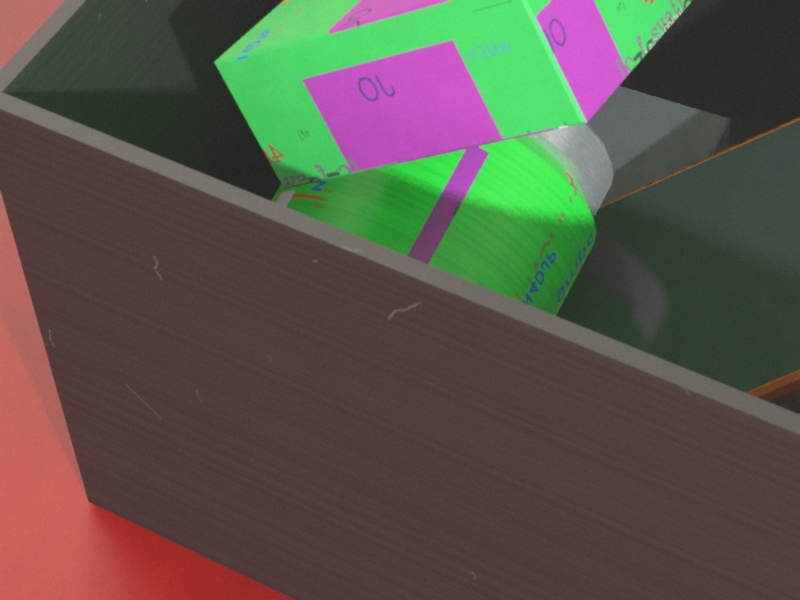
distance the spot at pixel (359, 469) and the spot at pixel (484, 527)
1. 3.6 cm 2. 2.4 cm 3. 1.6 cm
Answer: 1. 3.6 cm
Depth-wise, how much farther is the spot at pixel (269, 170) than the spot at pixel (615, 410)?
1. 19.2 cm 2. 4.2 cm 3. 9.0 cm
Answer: 1. 19.2 cm
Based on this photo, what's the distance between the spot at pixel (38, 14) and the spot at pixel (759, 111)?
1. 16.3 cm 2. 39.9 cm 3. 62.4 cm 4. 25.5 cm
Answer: 4. 25.5 cm
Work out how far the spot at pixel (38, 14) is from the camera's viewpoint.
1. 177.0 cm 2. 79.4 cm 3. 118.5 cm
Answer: 2. 79.4 cm
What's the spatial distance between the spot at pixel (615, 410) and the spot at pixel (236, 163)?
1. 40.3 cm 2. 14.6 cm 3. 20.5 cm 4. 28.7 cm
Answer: 3. 20.5 cm
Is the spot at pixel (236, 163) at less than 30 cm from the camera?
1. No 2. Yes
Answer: 1. No
